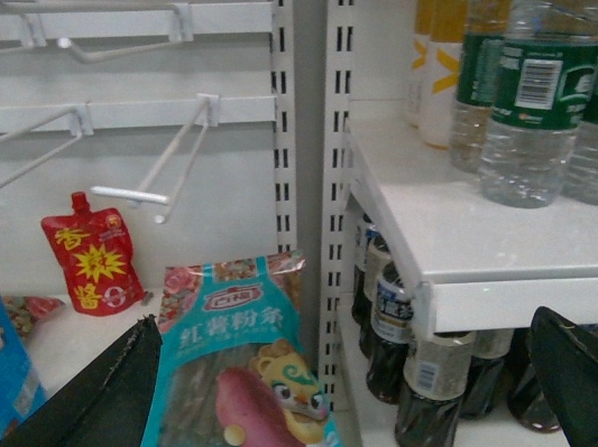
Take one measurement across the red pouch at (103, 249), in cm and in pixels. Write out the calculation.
Real size ≈ 9.4 cm
Edges: (61, 266), (131, 239)
Apparent size = √((131 - 61)² + (266 - 239)²) = 75 px
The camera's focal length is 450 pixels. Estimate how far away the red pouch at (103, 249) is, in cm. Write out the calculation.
Distance from the camera = focal length · real size / apparent size = 450 · 9.4 / 75 = 56.4 cm
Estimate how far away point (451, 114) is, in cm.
41.0
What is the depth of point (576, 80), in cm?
29.0
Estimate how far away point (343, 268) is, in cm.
68.7
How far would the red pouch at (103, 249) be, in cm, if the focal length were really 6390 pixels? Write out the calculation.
Distance from the camera = focal length · real size / apparent size = 6390 · 9.4 / 75 = 800.9 cm
